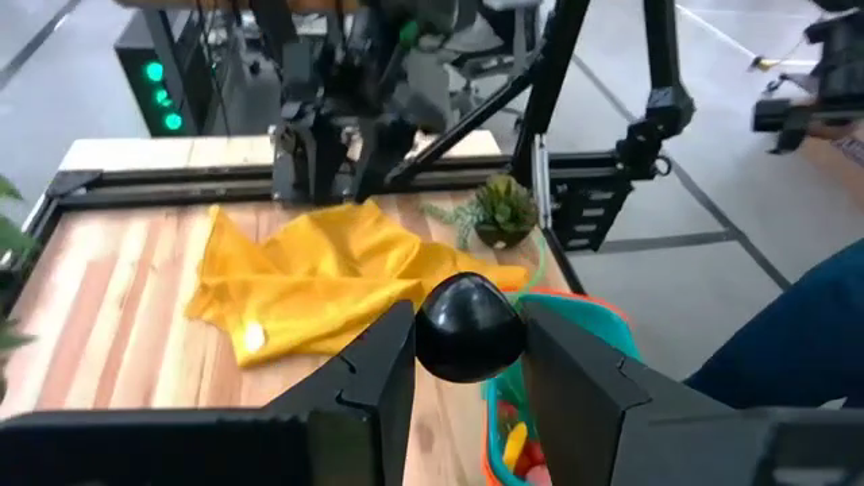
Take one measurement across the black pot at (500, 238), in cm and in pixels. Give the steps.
Real size ~ 6.9 cm
Edge pixels: (477, 234), (522, 240)
Size in pixels = sqrt((522 - 477)**2 + (240 - 234)**2) = 45 px
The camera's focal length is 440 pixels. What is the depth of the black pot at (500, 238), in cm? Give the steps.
Distance = focal length * real size / size in pixels = 440 * 6.9 / 45 = 67.5 cm
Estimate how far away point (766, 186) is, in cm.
249.9
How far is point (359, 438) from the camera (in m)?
0.050
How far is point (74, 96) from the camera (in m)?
2.420
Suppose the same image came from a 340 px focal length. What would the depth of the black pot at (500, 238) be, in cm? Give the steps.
Distance = focal length * real size / size in pixels = 340 * 6.9 / 45 = 52.1 cm
